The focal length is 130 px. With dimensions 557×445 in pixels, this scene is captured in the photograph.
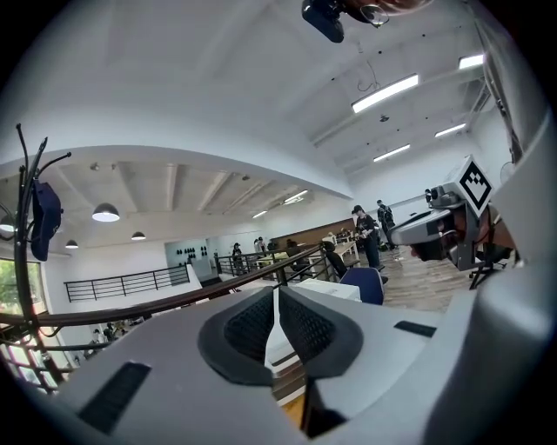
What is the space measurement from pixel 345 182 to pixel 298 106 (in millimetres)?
3101

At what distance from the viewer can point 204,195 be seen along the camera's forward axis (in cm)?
481.8

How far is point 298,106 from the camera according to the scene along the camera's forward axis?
6.675ft

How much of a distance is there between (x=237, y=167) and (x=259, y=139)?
2.042ft

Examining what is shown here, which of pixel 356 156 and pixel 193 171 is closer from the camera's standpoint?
pixel 193 171

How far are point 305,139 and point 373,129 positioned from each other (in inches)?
80.64

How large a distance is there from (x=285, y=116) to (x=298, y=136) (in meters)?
0.54

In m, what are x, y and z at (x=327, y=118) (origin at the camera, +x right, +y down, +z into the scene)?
(1.169, -2.332, 2.387)

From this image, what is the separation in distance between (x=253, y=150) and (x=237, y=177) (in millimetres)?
2836

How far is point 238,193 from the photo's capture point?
5.15 metres

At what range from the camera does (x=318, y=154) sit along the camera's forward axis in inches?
121.76

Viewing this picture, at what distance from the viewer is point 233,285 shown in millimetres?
1017

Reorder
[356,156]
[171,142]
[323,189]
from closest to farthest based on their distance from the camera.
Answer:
[171,142] < [323,189] < [356,156]

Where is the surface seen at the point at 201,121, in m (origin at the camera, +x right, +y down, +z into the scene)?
(-0.787, -1.076, 1.081)

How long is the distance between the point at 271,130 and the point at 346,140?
8.097 feet

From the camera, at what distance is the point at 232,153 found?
1261 mm

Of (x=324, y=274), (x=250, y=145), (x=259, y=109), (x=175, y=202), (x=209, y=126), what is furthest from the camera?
(x=175, y=202)

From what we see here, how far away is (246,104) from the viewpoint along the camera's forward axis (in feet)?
5.45

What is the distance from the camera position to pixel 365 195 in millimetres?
4204

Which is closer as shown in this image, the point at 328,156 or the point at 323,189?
the point at 323,189

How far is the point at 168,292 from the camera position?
154.10 inches

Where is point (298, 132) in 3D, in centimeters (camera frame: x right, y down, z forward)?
(50.6, -202.4, 260.3)

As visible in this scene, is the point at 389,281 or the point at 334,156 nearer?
the point at 389,281
